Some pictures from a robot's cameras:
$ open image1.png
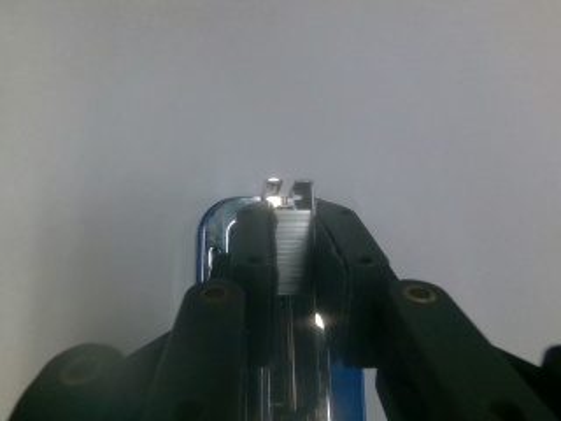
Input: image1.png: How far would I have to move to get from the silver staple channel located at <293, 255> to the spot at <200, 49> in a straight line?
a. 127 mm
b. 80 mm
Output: a
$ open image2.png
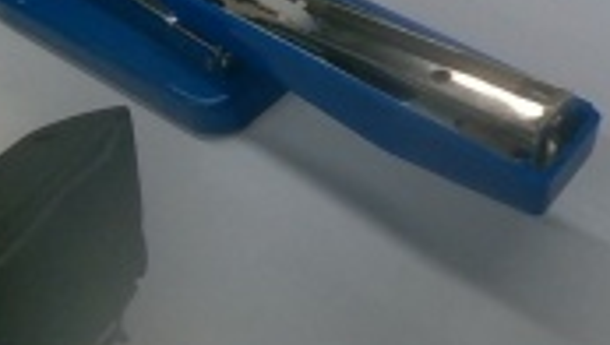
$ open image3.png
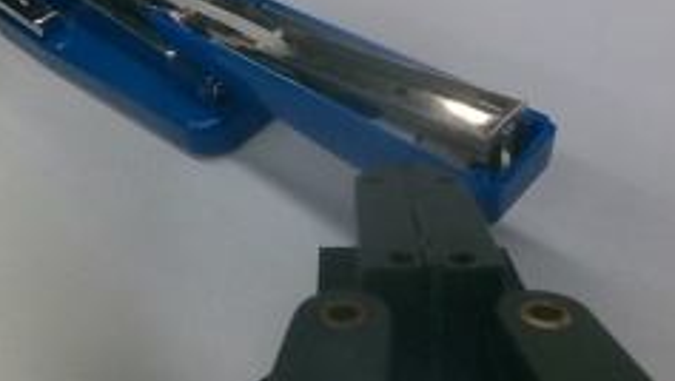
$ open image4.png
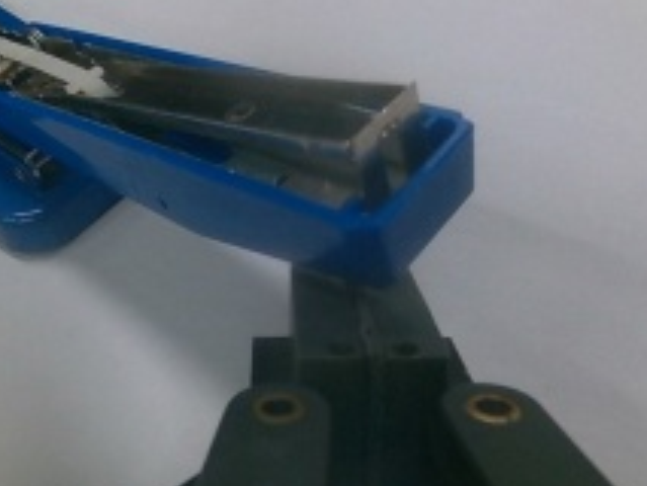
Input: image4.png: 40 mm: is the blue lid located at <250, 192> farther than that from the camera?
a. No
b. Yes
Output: b
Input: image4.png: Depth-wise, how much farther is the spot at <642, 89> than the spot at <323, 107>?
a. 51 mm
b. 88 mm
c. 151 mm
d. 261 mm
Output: b
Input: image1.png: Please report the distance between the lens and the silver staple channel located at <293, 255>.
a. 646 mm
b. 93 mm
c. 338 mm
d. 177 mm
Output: b
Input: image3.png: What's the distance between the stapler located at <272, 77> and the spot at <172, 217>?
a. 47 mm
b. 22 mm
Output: a
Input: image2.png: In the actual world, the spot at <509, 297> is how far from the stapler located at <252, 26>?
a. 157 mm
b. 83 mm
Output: b
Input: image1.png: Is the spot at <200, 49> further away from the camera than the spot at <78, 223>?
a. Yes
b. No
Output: a
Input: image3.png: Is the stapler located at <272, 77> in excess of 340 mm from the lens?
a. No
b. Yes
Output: a
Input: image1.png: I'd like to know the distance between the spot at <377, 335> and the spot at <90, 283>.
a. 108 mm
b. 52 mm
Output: a
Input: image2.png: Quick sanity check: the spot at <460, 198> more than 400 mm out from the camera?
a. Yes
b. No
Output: b
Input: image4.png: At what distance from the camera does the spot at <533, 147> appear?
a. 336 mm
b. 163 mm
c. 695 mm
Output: b
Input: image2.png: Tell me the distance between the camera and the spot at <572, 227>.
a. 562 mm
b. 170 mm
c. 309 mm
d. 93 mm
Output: b
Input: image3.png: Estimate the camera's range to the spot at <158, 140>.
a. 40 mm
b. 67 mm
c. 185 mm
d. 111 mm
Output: c
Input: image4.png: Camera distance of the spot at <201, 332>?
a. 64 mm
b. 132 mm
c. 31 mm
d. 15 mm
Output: b
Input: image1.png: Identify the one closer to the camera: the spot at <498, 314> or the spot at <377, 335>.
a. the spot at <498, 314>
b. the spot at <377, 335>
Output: b
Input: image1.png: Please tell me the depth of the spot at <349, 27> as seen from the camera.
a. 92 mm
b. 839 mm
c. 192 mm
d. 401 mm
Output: c
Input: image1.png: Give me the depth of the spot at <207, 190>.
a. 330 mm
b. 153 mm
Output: b
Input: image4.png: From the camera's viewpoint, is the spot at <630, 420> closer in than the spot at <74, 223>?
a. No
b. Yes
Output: b
